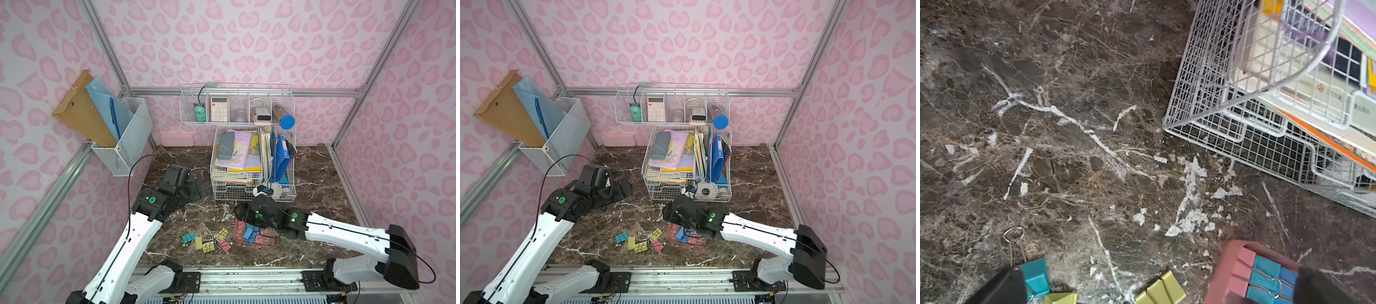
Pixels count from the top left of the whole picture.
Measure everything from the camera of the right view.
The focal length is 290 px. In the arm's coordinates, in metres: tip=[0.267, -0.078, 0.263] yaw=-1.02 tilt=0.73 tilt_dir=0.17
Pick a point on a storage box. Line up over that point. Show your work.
Storage box: at (1219, 291)
Going straight down, the gripper lands at: (1090, 211)
Offset right in the picture ≈ 0.149 m
Offset up in the picture ≈ -0.087 m
Picture right, in the arm's axes = (cos(yaw), sin(yaw)) = (cos(-1.02), sin(-1.02)) = (0.523, -0.852)
Picture up, in the arm's axes = (-sin(yaw), cos(yaw)) = (0.852, 0.523)
Move = offset right × picture right + offset up × picture up = 0.149 × (0.523, -0.852) + (-0.087) × (0.852, 0.523) = (0.004, -0.172) m
Goal = tip + move = (0.267, -0.078) + (0.004, -0.172) = (0.271, -0.250) m
Distance to move = √(0.004² + (-0.172)²) = 0.172 m
Lined up already (within 0.02 m)? 0.172 ≥ 0.02, so no
